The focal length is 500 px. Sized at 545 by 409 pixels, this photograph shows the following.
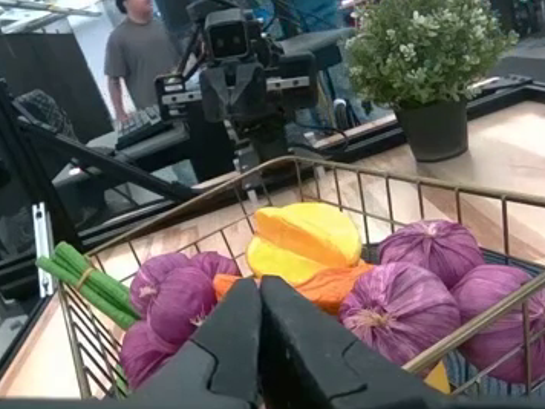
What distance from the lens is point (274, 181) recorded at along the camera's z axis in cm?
72.0

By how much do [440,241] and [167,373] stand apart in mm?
243

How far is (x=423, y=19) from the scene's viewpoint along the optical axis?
2.033ft

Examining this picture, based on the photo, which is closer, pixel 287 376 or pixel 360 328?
pixel 287 376

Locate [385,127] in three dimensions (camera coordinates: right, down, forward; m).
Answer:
(0.181, -0.125, 0.853)

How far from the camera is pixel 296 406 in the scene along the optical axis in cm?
7.4

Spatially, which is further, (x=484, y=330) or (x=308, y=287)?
(x=308, y=287)

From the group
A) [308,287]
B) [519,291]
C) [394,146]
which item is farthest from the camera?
[394,146]

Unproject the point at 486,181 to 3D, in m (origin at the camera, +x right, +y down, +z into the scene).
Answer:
(0.210, -0.022, 0.529)

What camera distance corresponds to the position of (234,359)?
6.7 centimetres

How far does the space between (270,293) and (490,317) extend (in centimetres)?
14.4

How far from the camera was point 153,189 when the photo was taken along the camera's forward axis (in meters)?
0.866

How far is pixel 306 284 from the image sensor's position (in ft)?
1.032

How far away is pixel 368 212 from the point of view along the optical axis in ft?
1.770

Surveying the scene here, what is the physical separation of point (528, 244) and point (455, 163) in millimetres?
213

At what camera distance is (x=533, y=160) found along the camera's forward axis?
1.762 feet

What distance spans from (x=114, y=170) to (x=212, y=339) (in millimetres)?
831

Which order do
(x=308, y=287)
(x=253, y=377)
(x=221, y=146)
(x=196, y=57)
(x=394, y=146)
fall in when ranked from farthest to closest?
(x=221, y=146) > (x=394, y=146) > (x=196, y=57) > (x=308, y=287) > (x=253, y=377)

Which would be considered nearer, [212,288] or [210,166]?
[212,288]

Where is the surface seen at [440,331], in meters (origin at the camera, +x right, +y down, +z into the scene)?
(0.069, 0.054, 0.219)

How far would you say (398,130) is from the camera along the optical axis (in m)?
0.805

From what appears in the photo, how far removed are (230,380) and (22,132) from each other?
2.731 ft

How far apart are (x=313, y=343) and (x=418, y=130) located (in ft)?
2.069
